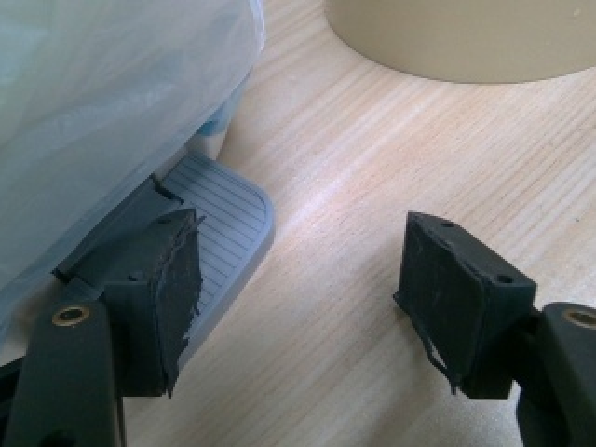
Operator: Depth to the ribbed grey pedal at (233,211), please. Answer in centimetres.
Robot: 11.7 centimeters
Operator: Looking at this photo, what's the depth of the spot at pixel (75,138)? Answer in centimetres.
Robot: 6.4 centimeters
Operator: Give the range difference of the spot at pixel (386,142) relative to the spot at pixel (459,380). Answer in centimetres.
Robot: 6.8 centimeters
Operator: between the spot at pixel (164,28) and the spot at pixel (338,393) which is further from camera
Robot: the spot at pixel (338,393)
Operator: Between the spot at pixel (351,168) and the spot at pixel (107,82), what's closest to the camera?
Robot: the spot at pixel (107,82)
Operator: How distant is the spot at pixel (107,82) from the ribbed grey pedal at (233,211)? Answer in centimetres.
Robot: 6.0 centimeters
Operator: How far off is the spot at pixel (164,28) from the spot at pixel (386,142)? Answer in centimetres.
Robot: 9.2 centimeters
